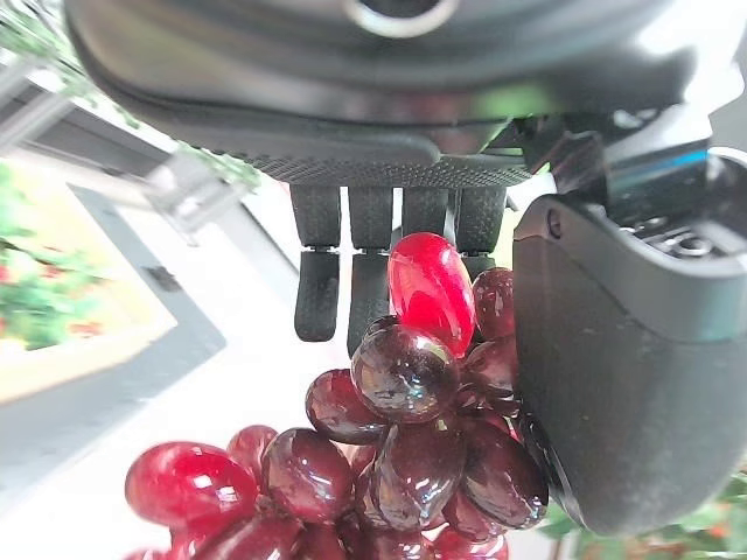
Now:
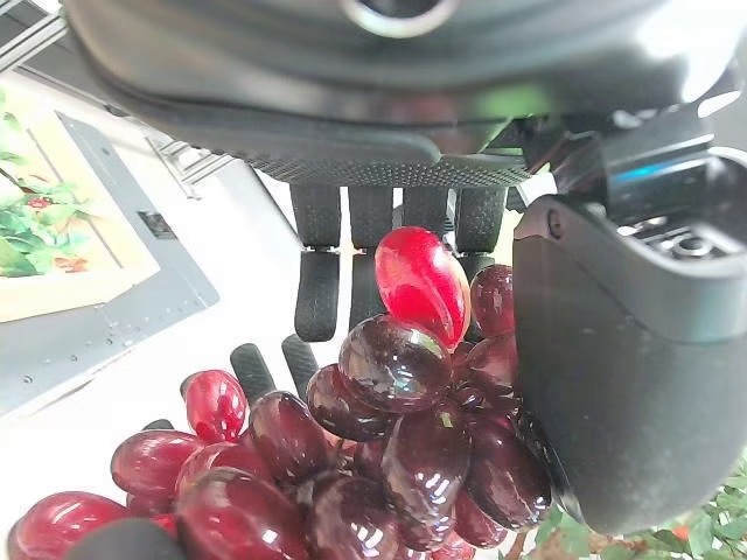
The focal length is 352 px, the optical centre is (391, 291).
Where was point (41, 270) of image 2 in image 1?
[59, 339]
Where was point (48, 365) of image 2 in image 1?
[71, 434]
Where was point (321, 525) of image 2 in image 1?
out of view
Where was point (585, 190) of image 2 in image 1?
on the gripper
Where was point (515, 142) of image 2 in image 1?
on the gripper
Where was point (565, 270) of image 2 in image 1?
on the gripper
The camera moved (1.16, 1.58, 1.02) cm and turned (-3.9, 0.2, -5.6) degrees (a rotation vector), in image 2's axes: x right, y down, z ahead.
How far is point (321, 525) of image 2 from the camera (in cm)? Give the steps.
In image 1: out of view, so can't triangulate
Depth ~ 6.8 cm
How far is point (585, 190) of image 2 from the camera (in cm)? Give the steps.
In image 1: it moves with the camera, so can't triangulate
Depth ~ 5.0 cm
